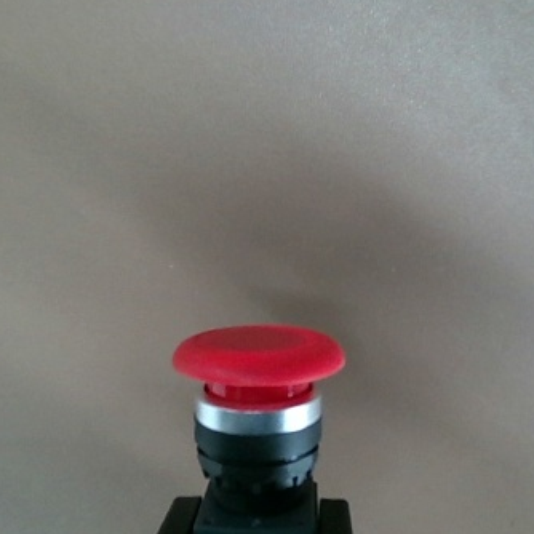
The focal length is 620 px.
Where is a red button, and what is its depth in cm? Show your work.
Pixel: (263, 366)
Edges: (176, 367), (339, 367)
Span in pixels = 339 - 176 = 163 px
True span ≈ 3.7 cm
Depth = focal length * true span / span in pixels = 620 * 3.7 / 163 = 14.1 cm
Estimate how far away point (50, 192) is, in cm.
25.1
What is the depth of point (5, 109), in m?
0.243
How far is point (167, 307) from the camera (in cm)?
26.0
